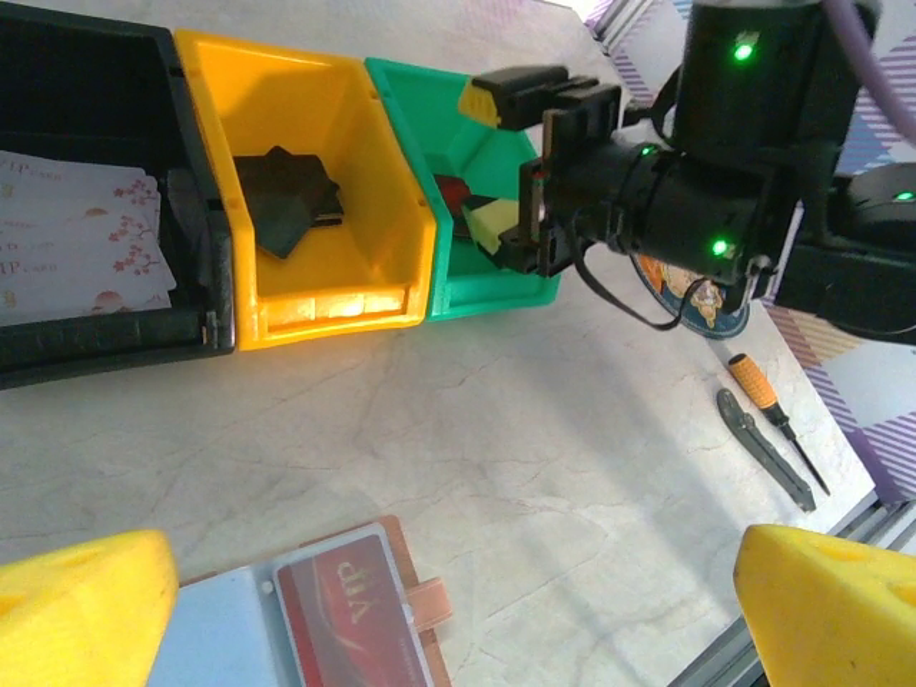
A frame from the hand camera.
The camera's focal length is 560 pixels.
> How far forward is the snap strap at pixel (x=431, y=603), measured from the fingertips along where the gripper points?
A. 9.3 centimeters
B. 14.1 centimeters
B. 14.1 centimeters
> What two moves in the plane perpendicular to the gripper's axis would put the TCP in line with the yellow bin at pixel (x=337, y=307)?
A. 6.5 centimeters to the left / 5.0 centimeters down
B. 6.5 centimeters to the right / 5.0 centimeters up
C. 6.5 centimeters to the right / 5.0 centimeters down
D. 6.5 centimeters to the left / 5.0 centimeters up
A. 6.5 centimeters to the left / 5.0 centimeters down
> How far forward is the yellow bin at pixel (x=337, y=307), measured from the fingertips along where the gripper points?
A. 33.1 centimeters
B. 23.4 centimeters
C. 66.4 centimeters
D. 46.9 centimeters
B. 23.4 centimeters
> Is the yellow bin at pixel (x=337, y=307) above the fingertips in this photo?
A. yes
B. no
A. yes
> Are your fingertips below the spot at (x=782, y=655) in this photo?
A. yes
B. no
B. no
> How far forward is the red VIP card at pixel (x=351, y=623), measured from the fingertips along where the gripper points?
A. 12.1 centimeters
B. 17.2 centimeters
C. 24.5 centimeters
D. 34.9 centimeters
A. 12.1 centimeters
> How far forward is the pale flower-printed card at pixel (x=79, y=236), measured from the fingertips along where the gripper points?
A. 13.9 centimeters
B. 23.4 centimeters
B. 23.4 centimeters
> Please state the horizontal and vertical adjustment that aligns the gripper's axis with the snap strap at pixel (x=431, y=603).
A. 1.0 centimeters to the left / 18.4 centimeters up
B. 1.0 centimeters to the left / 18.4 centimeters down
B. 1.0 centimeters to the left / 18.4 centimeters down
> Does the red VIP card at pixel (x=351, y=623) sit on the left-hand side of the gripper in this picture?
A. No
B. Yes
B. Yes
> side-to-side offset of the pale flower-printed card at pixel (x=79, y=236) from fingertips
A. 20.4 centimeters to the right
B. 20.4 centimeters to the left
B. 20.4 centimeters to the left
